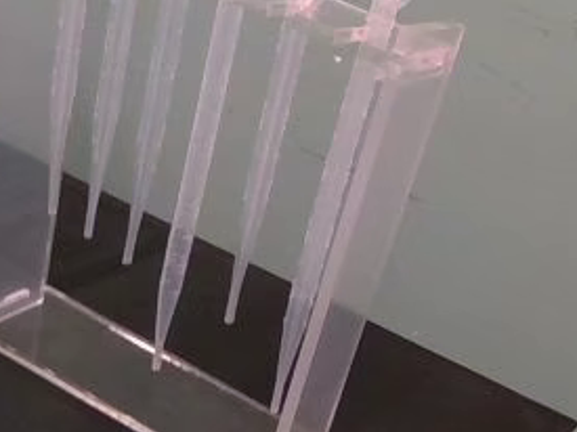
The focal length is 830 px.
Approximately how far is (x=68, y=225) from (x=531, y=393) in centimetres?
42.1

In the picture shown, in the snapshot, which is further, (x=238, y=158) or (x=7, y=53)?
(x=238, y=158)

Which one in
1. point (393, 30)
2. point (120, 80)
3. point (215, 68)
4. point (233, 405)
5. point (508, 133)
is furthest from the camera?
point (508, 133)

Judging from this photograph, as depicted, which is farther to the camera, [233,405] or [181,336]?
[181,336]

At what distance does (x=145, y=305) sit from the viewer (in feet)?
1.371

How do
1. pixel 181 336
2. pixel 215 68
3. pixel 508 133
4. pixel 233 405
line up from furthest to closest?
pixel 508 133
pixel 181 336
pixel 233 405
pixel 215 68

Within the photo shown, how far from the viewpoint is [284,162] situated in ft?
2.482

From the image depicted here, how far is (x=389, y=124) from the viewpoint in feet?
0.839

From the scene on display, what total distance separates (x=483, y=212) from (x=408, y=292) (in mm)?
106

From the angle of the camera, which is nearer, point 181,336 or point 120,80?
point 120,80

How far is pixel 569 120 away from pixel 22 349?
1.420 feet

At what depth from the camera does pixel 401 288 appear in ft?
2.402

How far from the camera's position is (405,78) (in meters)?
0.253

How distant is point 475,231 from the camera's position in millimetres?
682

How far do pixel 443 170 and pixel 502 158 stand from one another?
0.173ft

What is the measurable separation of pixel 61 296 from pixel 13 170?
7.5 centimetres

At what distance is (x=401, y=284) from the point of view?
73.1cm

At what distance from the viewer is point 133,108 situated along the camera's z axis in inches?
30.16

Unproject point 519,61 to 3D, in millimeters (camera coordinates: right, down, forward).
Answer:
(178, -120, 627)

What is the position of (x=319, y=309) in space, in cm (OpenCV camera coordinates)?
(1.1, 3.1, 27.4)

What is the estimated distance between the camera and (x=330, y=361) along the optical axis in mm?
299

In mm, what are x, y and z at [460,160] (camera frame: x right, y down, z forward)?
(142, -46, 673)

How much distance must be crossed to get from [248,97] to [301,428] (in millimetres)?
481
